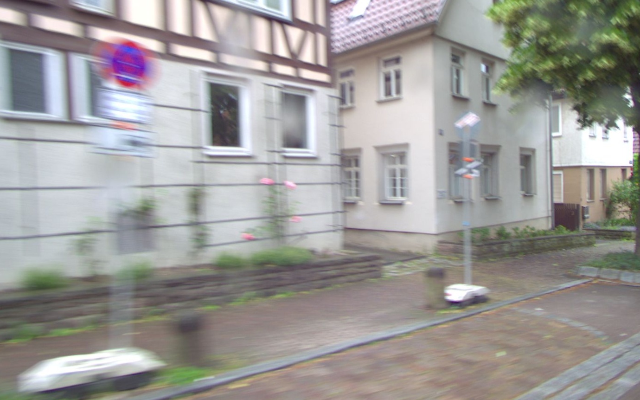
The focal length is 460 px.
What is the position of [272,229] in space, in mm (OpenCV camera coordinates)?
(-795, 482, 7873)

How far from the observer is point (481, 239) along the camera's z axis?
39.4ft

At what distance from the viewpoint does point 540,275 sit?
8.70 metres

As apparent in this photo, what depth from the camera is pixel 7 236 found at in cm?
538

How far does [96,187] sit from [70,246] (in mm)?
756

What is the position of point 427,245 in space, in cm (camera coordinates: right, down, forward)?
(268, 107, 1129)

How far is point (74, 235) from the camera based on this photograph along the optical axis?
5.85 m

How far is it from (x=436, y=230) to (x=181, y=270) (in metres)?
6.56

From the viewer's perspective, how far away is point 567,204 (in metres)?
18.2

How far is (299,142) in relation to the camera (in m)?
9.38

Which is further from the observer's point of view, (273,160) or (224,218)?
(273,160)

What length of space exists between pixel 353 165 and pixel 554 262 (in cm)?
782

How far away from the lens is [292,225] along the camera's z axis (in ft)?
27.0

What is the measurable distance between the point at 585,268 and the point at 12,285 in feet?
30.5

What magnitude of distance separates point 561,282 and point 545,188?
26.6 feet

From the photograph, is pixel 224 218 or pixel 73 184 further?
pixel 224 218

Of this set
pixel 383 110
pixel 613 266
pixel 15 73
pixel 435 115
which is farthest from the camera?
pixel 383 110

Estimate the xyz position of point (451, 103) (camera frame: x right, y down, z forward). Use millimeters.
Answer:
(3287, -2316, 11381)

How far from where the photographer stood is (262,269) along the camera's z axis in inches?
258

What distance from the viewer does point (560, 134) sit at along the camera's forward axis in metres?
18.3

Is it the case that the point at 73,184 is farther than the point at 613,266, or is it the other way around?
the point at 613,266

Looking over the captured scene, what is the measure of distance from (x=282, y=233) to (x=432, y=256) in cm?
453

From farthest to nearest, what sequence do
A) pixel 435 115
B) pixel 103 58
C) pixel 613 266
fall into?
1. pixel 435 115
2. pixel 613 266
3. pixel 103 58
